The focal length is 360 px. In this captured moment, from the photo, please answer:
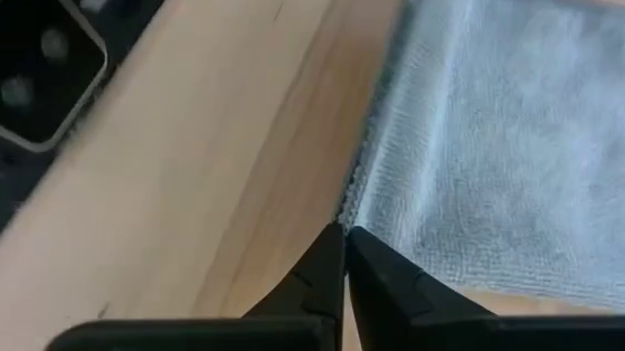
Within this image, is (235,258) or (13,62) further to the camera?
(235,258)

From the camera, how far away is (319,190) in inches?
5.43

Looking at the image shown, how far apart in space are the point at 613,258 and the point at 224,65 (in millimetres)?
173

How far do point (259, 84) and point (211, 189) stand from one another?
47mm

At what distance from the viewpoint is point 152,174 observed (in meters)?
0.13

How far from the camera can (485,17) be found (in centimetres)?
16.5

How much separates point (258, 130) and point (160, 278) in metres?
0.06

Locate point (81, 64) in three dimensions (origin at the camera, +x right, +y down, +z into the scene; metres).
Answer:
(-0.075, -0.036, 0.119)

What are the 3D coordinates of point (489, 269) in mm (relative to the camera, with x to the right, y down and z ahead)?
(66, 35, 131)

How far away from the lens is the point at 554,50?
16.4cm

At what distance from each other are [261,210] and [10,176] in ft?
0.27

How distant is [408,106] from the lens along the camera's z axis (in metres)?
0.15

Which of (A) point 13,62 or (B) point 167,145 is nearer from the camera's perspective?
(A) point 13,62

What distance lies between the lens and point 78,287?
0.385 ft

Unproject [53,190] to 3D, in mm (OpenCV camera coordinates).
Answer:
(-88, 5, 125)

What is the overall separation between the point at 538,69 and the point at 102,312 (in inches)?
7.77

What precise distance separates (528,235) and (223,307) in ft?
0.38

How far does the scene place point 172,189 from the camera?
0.13 metres

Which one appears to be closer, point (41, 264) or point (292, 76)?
point (41, 264)

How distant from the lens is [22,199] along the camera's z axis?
12.2 centimetres

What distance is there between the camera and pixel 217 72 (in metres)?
0.15
